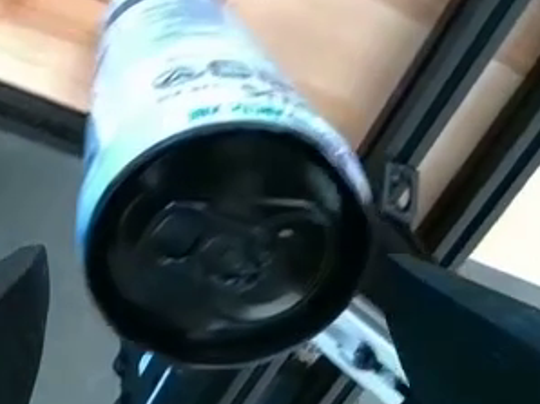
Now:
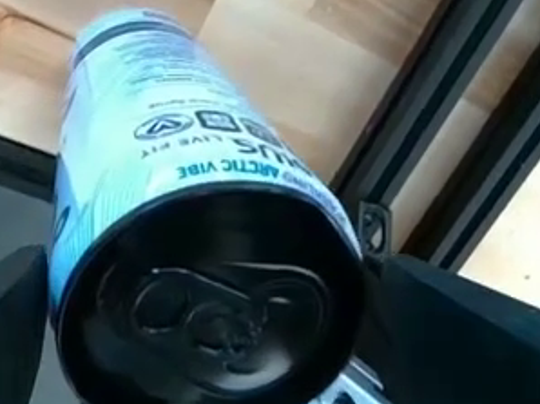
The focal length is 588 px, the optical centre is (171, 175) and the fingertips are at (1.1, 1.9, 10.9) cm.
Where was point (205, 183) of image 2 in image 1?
[212, 124]
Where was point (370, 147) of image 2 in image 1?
[400, 108]
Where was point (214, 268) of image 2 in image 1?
[225, 202]
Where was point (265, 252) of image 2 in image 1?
[272, 188]
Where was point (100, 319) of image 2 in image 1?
[123, 250]
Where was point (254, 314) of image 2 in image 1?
[265, 246]
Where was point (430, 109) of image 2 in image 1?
[460, 71]
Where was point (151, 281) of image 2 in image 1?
[168, 214]
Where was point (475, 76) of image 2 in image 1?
[507, 39]
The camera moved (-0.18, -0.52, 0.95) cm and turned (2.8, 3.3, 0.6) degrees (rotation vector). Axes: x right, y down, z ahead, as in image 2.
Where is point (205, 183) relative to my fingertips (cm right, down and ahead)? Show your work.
In image 1: (212, 124)
Lens distortion: small
With the camera's turn undone = (212, 124) rotated by (-2.8, -3.3, -0.6) degrees = (178, 153)
Shift in y = 153 − 183 = -30 px
Pixels from centre = 153 − 175 = -22 px
Depth = (focal length × move down − pixels from centre × move ahead) / shift = (588 × (-0.52) − (-22) × 0.95) / (-30) = (-305.76 − (-20.9)) / (-30) = -284.86 / (-30) = 9.5 cm
Right of the camera = (x − centre x) × depth / focal length = (205 − 171) × 9.5 / 588 = 0.5 cm
Down from the camera = (y − centre y) × depth / focal length = (183 − 175) × 9.5 / 588 = 0.1 cm
From the fingertips = (right, down, depth) − fingertips = (0.5, 0.1, 9.5) − (1.1, 1.9, 10.9) = (-0.6, -1.8, -1.4) cm
Between the fingers? no
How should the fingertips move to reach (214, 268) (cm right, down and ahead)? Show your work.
In image 1: (225, 202)
Lens distortion: small
With the camera's turn undone = (225, 202) rotated by (-2.8, -3.3, -0.6) degrees = (192, 230)
Shift in y = 230 − 268 = -38 px
Pixels from centre = 230 − 175 = 55 px
Depth = (focal length × move down − pixels from centre × move ahead) / shift = (588 × (-0.52) − 55 × 0.95) / (-38) = (-305.76 − 52.25) / (-38) = -358.01 / (-38) = 9.4 cm
Right of the camera = (x − centre x) × depth / focal length = (214 − 171) × 9.4 / 588 = 0.7 cm
Down from the camera = (y − centre y) × depth / focal length = (268 − 175) × 9.4 / 588 = 1.5 cm
From the fingertips = (right, down, depth) − fingertips = (0.7, 1.5, 9.4) − (1.1, 1.9, 10.9) = (-0.4, -0.4, -1.5) cm
Between the fingers? yes
